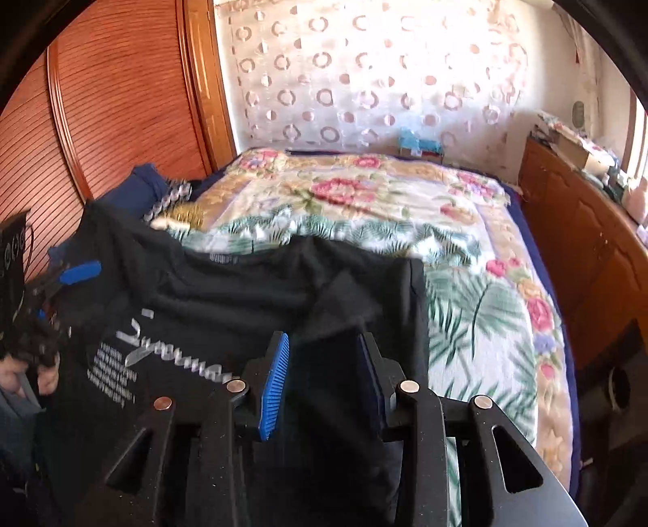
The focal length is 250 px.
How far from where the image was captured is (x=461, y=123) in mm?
1310

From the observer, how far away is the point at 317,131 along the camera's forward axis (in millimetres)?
1736

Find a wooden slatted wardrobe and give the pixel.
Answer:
(101, 122)

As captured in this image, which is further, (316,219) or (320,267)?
(316,219)

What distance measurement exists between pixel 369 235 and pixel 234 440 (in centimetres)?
68.6

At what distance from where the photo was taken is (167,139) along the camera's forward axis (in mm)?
844

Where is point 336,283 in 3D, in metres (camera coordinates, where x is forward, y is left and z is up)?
(0.240, -0.014, -0.007)

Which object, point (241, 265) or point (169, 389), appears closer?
point (169, 389)

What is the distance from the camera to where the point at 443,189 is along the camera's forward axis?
3.055 feet

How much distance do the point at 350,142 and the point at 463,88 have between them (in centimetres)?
98.8

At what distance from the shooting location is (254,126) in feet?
5.98

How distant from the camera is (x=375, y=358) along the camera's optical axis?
0.09 meters

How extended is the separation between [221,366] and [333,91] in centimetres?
191.0

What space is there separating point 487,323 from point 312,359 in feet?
0.57

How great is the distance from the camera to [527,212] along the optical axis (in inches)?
50.06

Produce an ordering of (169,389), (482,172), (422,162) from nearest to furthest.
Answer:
1. (169,389)
2. (422,162)
3. (482,172)

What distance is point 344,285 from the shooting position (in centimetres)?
23.8

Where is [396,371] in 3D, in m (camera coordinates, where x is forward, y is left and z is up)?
(0.087, -0.028, -0.036)
